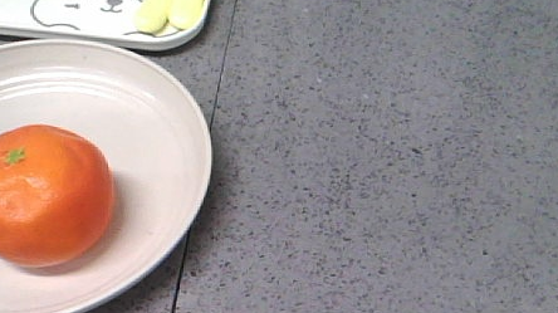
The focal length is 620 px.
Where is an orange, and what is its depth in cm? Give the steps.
Location: (38, 194)
Endpoints: (38, 125), (38, 265)
Size in pixels = 265 − 125 = 140 px
Actual size ≈ 6.9 cm
Distance = focal length × actual size ÷ size in pixels = 620 × 6.9 ÷ 140 = 30.6 cm
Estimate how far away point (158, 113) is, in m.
0.37
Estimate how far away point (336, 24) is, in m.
0.44
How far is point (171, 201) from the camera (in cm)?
33.3
